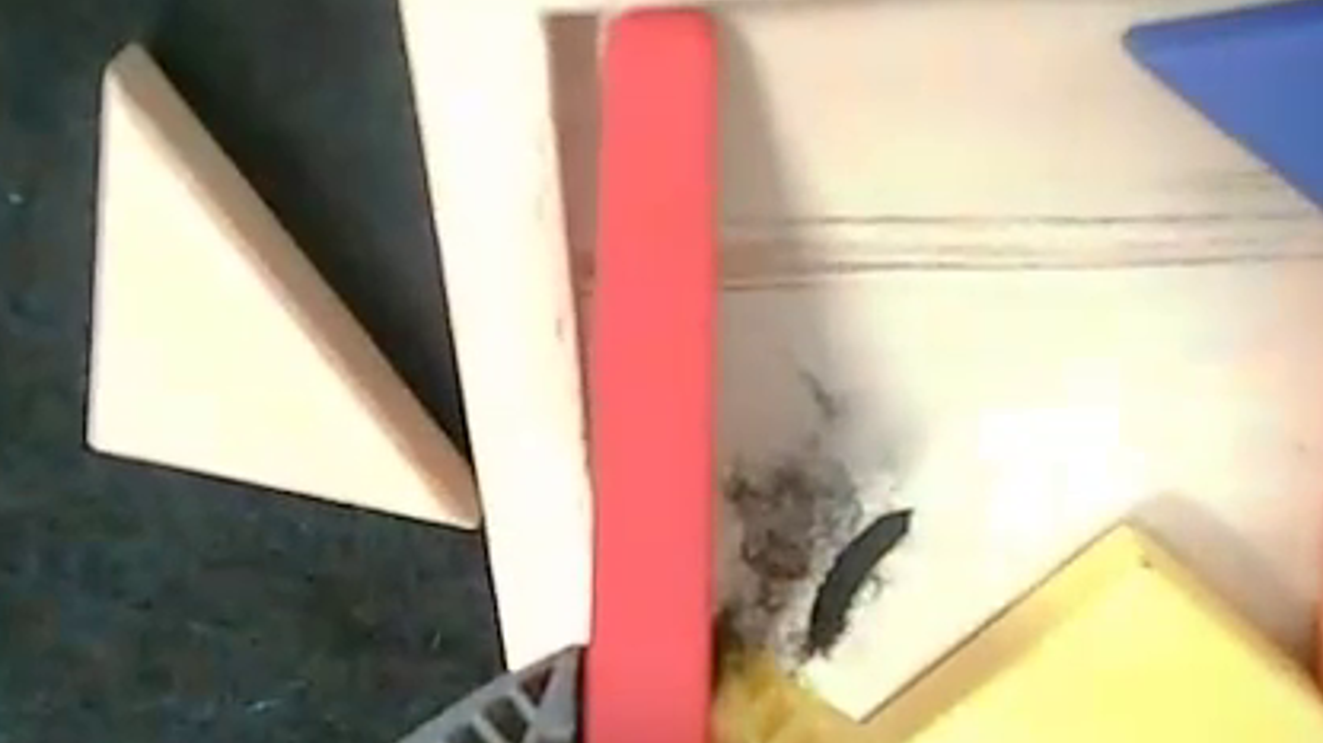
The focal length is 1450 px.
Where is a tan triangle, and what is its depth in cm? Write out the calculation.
Location: (237, 371)
Edges: (97, 444), (316, 274)
Apparent span = √((316 - 97)² + (444 - 274)²) = 277 px
Physical span ≈ 2.5 cm
Depth = focal length × physical span / apparent span = 1450 × 2.5 / 277 = 13.1 cm
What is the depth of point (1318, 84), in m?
0.109
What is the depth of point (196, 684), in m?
0.147
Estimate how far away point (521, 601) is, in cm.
13.7
